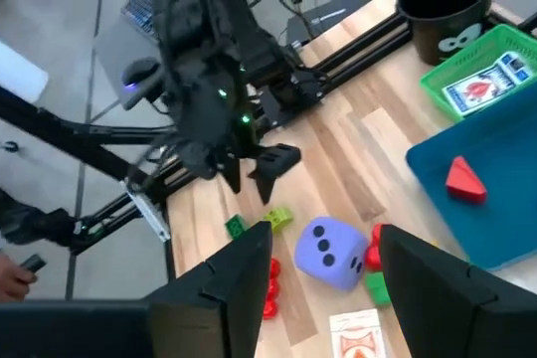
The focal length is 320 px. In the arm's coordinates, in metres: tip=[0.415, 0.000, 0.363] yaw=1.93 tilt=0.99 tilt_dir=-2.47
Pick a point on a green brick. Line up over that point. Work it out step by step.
Green brick: at (376, 284)
Where the gripper would land: (435, 340)
Error right in the picture: about -0.056 m
Error up in the picture: about 0.068 m
Picture right, in the arm's axes = (cos(yaw), sin(yaw)) = (cos(1.93), sin(1.93)) = (-0.352, 0.936)
Picture up, in the arm's axes = (-sin(yaw), cos(yaw)) = (-0.936, -0.352)
Move = error right * picture right + error up * picture up = -0.056 * (-0.352, 0.936) + 0.068 * (-0.936, -0.352) = (-0.044, -0.076) m
Goal = tip + move = (0.415, 0.000) + (-0.044, -0.076) = (0.371, -0.076) m
Length of the move = sqrt((-0.044)^2 + (-0.076)^2) = 0.088 m
Lined up to begin with (within 0.02 m)? 0.088 >= 0.02, so no
